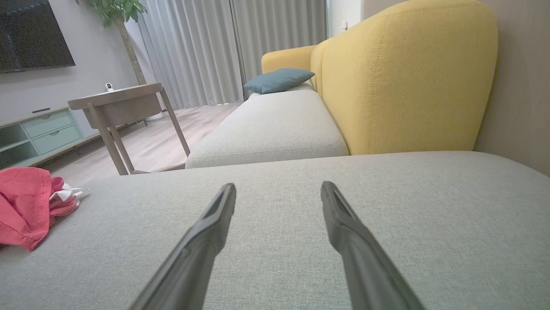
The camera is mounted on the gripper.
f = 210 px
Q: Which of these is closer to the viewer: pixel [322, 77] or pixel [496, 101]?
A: Pixel [496, 101].
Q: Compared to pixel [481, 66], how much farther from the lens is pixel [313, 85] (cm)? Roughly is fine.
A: 153 cm.
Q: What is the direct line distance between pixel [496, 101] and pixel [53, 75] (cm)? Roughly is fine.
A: 345 cm.
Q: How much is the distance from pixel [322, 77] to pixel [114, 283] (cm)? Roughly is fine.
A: 150 cm.
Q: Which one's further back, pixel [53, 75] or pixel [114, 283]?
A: Pixel [53, 75].
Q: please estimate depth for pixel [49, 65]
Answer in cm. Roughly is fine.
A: 202 cm.
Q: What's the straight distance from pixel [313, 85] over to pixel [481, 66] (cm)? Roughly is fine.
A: 164 cm.
